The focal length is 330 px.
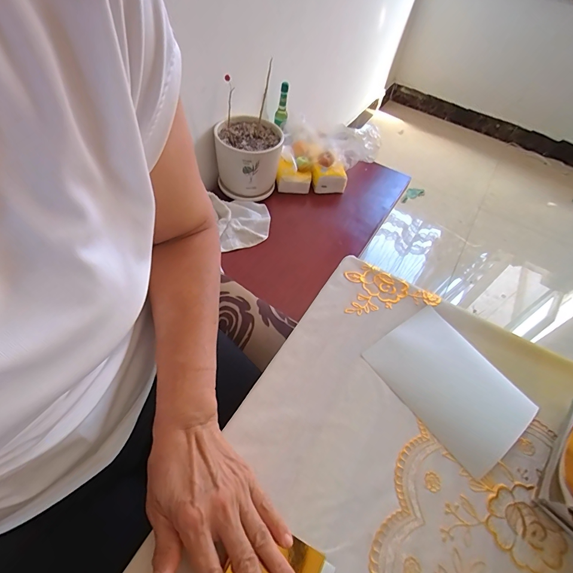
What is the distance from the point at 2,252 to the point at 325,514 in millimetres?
330

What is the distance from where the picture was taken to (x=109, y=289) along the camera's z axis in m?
0.222

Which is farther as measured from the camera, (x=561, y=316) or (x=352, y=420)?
(x=561, y=316)

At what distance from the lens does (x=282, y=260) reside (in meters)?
0.788

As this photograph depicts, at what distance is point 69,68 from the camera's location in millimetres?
170

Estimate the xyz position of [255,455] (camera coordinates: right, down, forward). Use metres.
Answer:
(-0.032, 0.174, 0.341)

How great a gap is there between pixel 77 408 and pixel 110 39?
0.266 metres

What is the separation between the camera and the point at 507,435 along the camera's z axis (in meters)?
0.369

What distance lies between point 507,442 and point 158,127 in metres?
0.455

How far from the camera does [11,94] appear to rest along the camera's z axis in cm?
15.3

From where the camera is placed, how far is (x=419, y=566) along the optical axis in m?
0.296

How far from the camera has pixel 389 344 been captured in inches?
17.05

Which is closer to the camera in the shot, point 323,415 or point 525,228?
point 323,415

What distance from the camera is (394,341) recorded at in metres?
0.436

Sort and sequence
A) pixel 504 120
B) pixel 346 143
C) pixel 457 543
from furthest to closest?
pixel 504 120 > pixel 346 143 > pixel 457 543

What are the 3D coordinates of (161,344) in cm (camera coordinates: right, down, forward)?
(-12.7, 5.9, 33.6)

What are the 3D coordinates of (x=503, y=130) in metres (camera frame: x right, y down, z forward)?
(1.030, -0.740, 1.609)

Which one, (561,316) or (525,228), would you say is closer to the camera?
(525,228)

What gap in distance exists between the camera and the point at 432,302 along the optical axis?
0.478 meters

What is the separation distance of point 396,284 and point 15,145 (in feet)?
1.463

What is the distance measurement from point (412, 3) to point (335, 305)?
7.946 ft

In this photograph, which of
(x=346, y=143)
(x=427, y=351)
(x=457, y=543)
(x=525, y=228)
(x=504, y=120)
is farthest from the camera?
(x=504, y=120)
